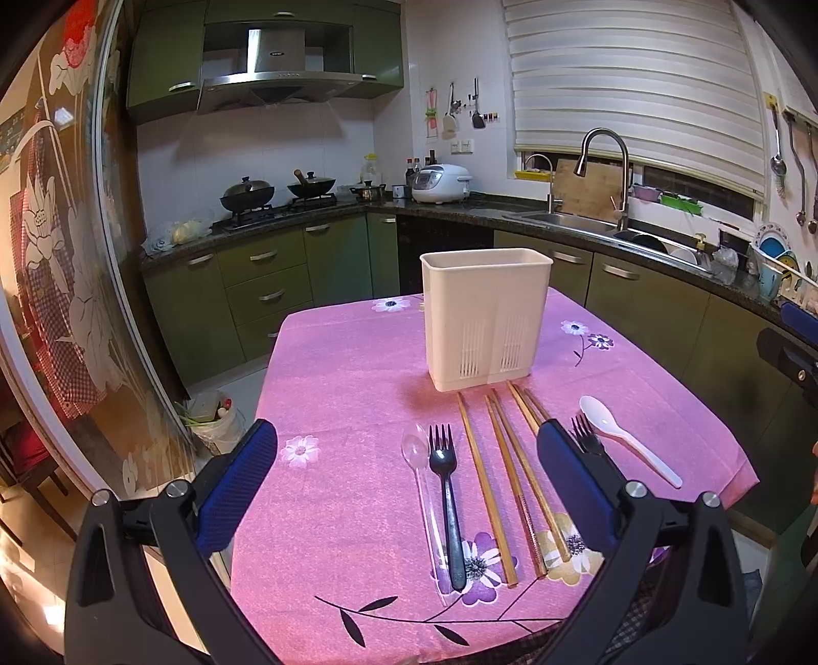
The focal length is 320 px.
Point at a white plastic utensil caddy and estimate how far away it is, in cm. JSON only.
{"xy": [484, 298], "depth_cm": 32.1}
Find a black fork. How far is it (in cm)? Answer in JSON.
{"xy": [441, 460], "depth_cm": 28.3}
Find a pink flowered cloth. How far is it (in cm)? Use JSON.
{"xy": [336, 580], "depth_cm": 18.2}
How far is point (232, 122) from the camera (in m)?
1.43
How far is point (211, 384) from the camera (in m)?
1.48
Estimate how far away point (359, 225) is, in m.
1.73
